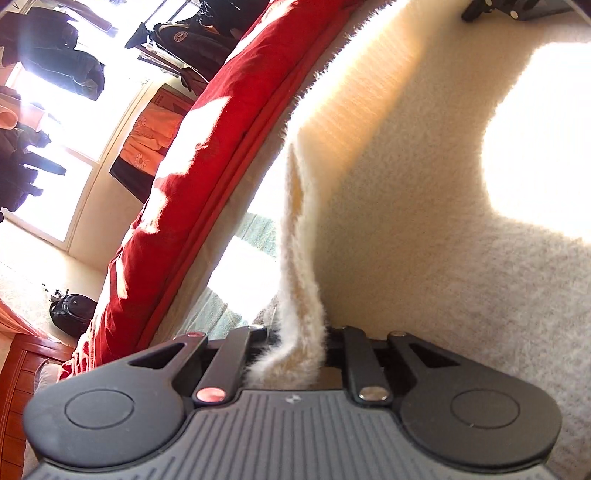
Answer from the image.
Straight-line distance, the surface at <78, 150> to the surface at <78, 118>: twenty-six centimetres.
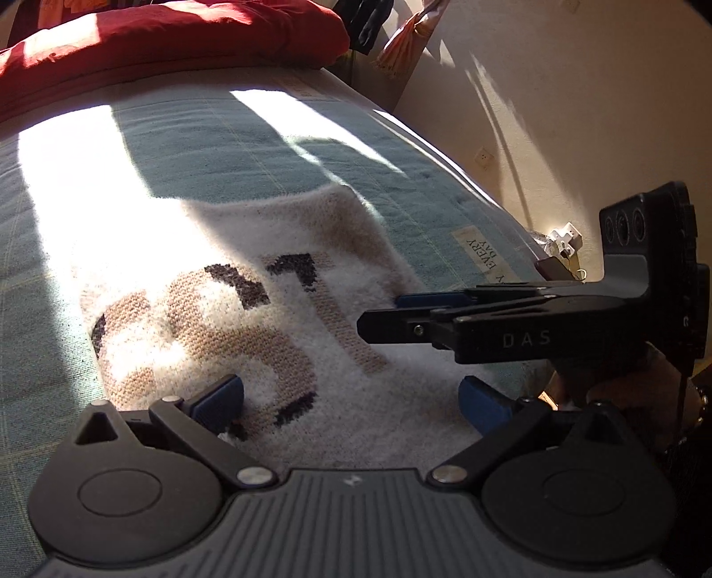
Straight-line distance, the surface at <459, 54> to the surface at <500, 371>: one hundred seventy-two centimetres.
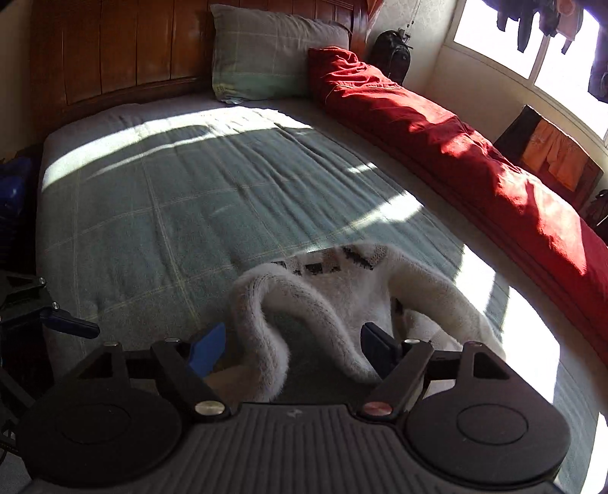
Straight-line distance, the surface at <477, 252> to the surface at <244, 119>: sixty-nine centimetres.
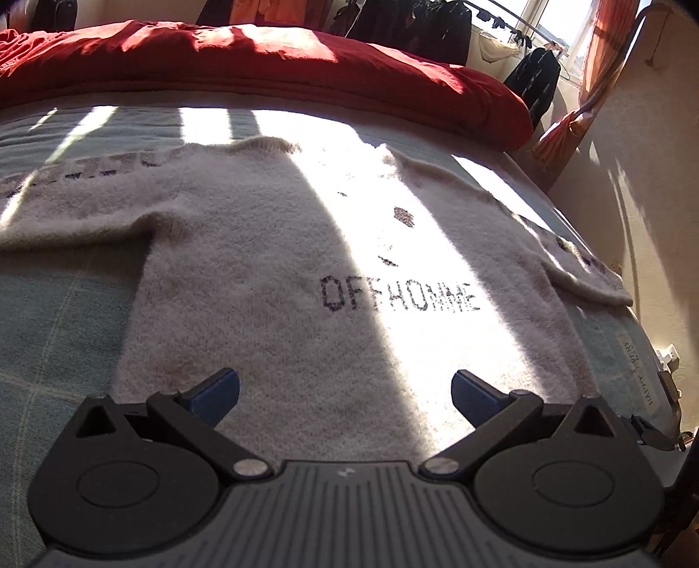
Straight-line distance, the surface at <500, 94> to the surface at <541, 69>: one hundred thirty-one centimetres.
